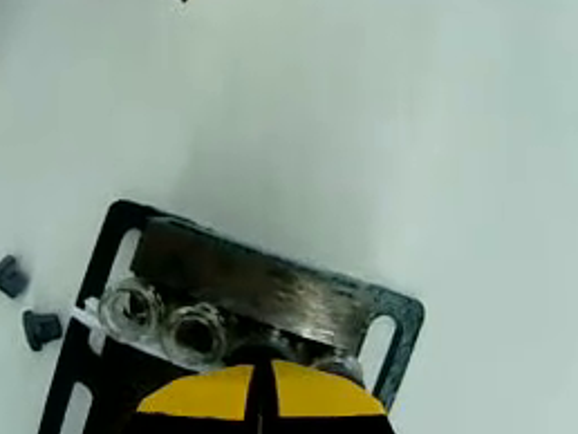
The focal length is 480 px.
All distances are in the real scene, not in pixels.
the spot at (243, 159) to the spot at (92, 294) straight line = 85mm
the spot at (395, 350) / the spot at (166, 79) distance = 151mm
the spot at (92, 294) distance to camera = 185mm
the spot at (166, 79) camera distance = 200mm
